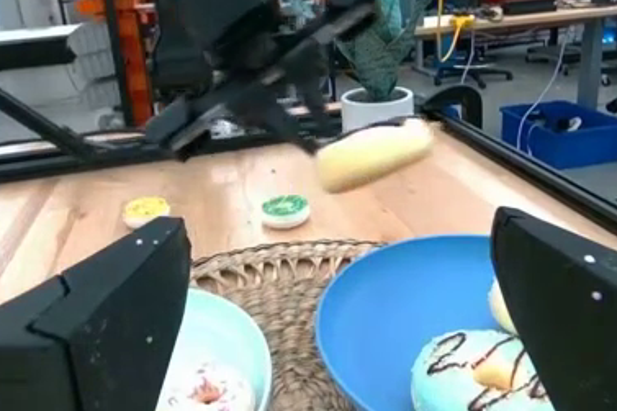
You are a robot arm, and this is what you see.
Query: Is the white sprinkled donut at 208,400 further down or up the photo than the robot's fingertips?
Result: down
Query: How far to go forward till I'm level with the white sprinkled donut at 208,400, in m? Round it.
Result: around 0.12 meters
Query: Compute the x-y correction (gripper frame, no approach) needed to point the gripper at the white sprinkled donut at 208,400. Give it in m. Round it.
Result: 0.06 meters to the left, then 0.18 meters down
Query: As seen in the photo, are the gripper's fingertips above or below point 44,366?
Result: above
